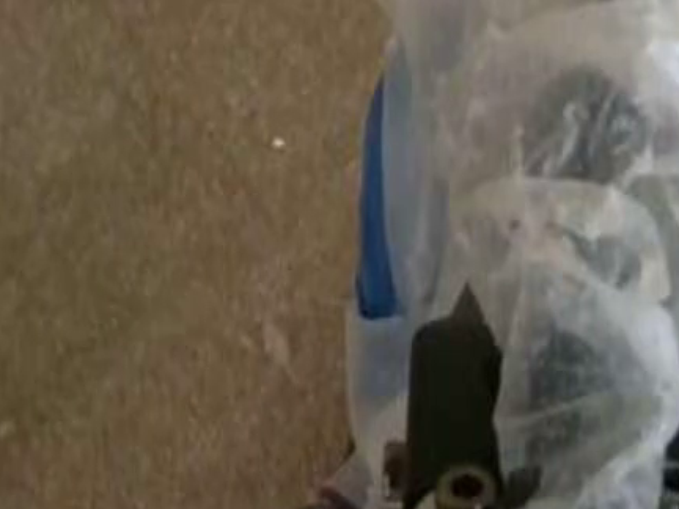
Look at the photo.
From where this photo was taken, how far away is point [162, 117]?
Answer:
~38.9 cm
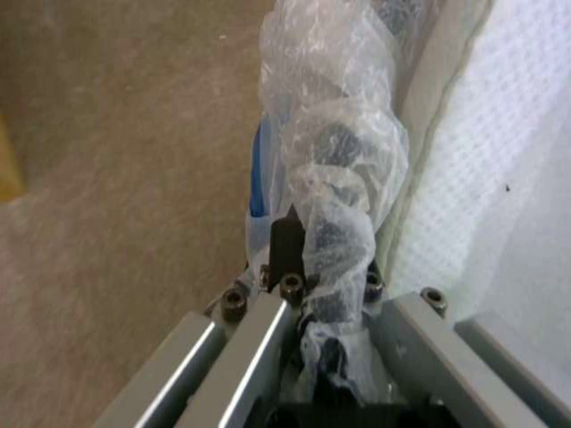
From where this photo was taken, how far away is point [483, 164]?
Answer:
~12.3 cm
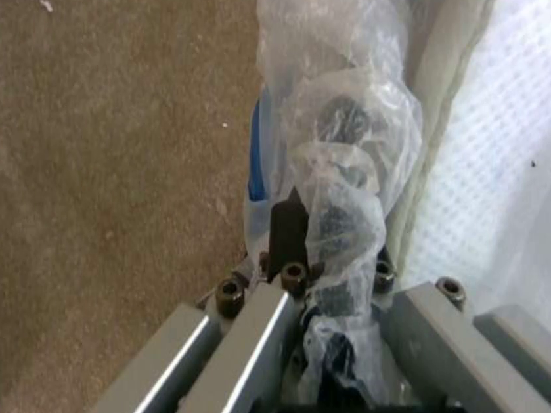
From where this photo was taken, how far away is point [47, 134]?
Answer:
~35.4 cm
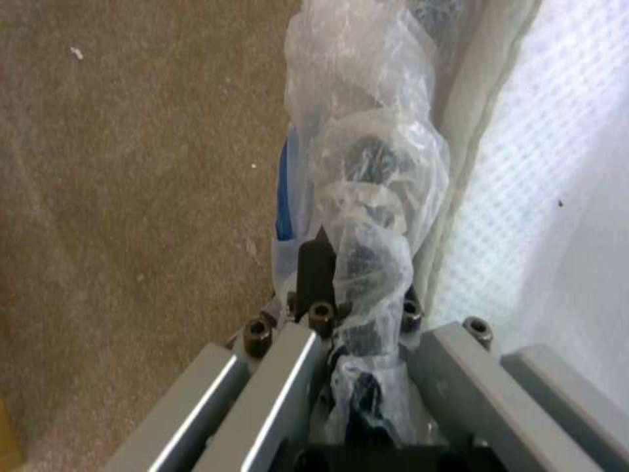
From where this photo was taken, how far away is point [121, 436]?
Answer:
~30.8 cm
